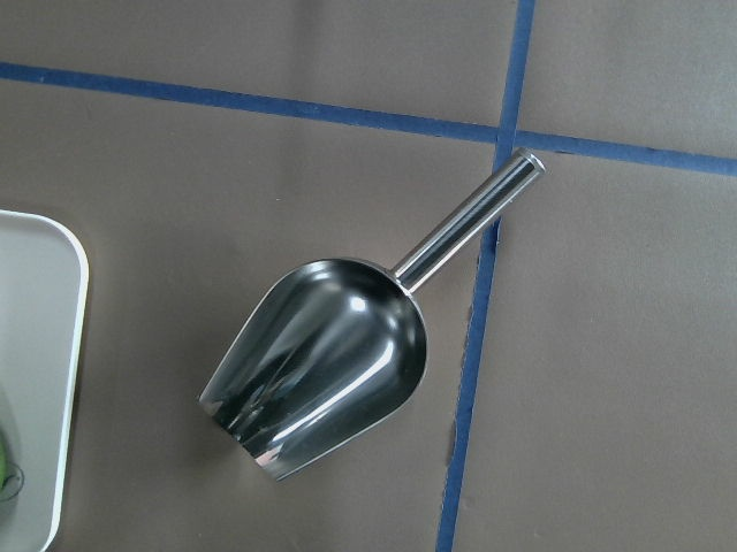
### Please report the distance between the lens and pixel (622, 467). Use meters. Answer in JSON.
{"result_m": 0.334}

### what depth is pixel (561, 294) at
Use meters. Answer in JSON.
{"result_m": 0.329}

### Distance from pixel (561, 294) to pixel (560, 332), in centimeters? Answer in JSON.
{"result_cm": 2.4}

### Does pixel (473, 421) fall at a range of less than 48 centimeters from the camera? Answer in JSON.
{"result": true}

